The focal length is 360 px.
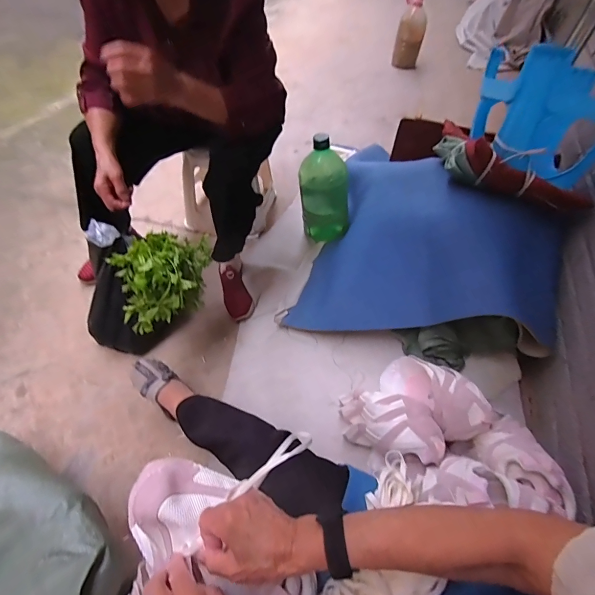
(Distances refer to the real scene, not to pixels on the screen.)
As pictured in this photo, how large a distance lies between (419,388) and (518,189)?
57.6 cm

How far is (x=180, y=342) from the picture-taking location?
100.1 cm

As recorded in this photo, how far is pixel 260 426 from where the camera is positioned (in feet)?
2.035

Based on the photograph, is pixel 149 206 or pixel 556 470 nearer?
pixel 556 470

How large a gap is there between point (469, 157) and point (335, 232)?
1.562 feet

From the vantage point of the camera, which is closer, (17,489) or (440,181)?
(17,489)

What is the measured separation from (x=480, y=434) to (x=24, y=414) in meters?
1.069

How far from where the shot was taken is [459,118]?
1.790 m

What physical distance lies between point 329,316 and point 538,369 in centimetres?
59.2

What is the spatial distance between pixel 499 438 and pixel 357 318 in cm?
44.8

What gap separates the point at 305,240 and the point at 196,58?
2.115ft

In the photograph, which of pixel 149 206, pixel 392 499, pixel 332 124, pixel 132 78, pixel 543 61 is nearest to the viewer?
pixel 392 499

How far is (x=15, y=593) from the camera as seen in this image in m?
0.565

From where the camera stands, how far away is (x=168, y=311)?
2.716 feet

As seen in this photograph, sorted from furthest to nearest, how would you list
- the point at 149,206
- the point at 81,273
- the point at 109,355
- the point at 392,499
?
the point at 149,206 → the point at 81,273 → the point at 109,355 → the point at 392,499

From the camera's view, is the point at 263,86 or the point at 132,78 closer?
the point at 132,78

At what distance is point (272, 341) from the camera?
1020 millimetres

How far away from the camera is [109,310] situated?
88.6cm

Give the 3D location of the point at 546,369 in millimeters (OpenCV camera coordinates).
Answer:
(658, 190, 940)

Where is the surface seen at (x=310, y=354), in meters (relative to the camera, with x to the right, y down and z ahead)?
(0.038, 0.160, 1.008)

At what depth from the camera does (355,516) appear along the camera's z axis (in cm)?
35.9

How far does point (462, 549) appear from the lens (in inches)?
12.31

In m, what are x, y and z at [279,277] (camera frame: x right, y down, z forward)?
(-0.059, -0.065, 1.147)
